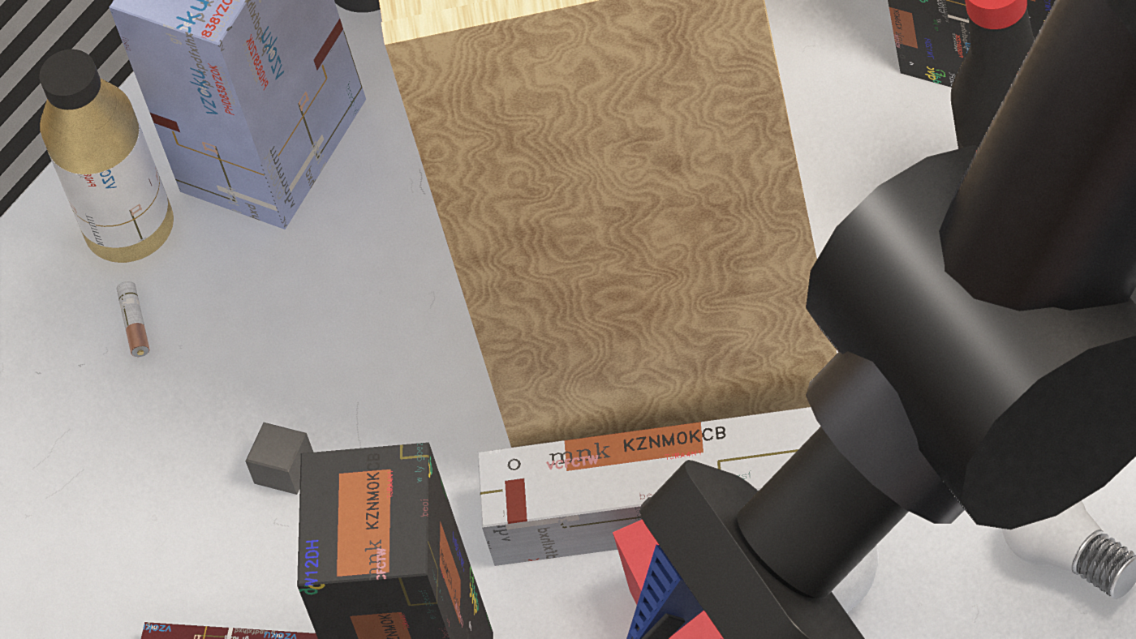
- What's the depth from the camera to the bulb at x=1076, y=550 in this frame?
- 8.6 feet
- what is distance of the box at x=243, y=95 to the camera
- 9.0 feet
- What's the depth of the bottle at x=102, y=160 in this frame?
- 9.1 feet
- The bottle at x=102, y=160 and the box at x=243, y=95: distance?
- 0.3 feet
